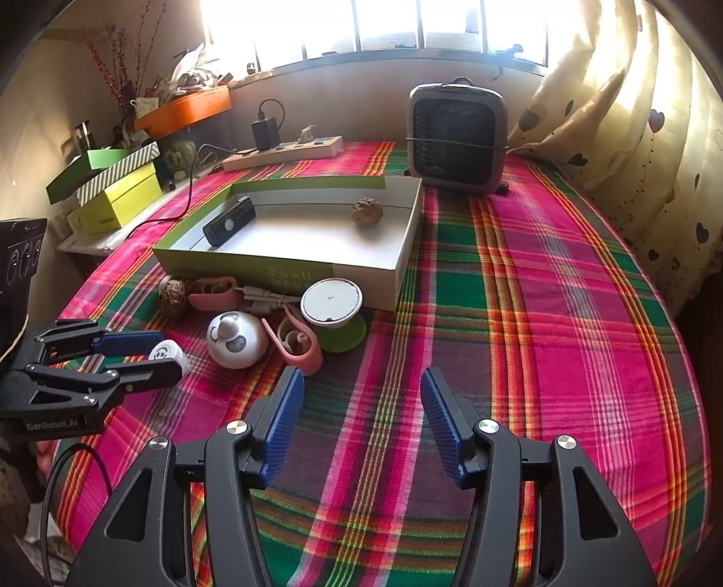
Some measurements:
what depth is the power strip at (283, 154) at 46.2 centimetres
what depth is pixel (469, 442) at 6.9 centimetres
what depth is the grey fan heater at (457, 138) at 25.1 centimetres
